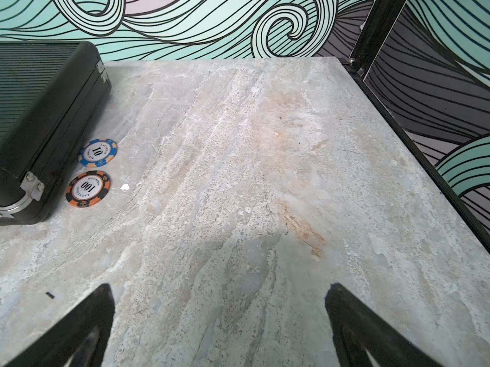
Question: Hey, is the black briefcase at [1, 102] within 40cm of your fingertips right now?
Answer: Yep

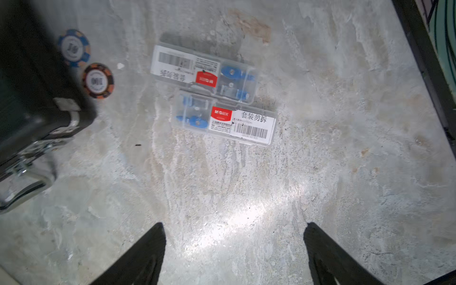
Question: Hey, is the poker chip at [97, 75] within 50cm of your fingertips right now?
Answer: Yep

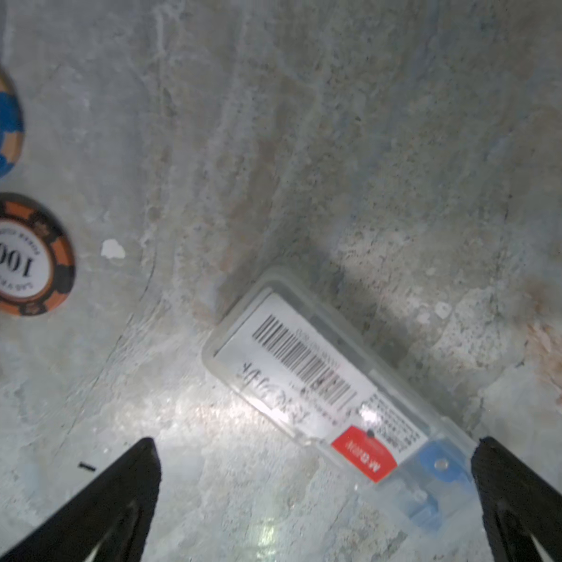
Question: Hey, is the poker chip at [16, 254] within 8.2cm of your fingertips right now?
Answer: Nope

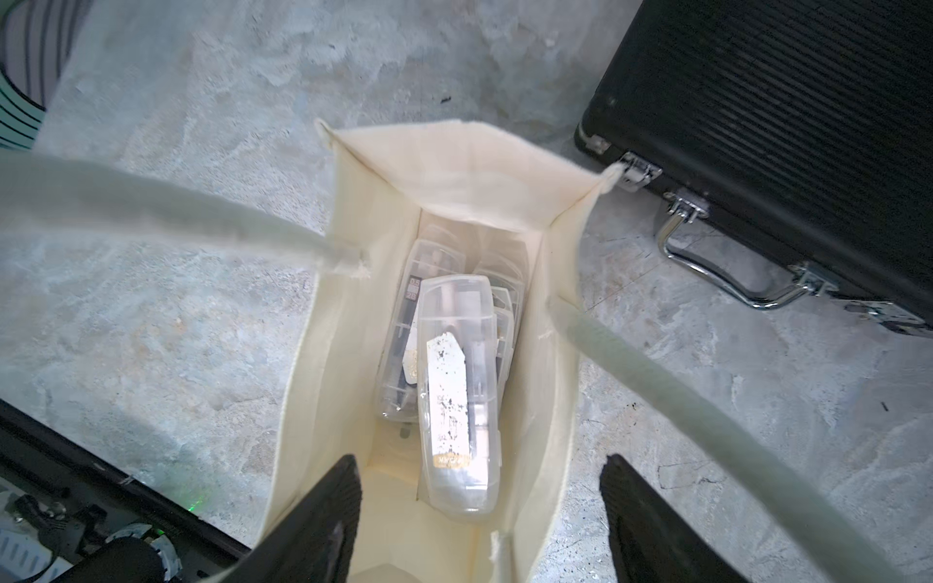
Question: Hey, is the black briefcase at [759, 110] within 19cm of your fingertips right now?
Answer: Nope

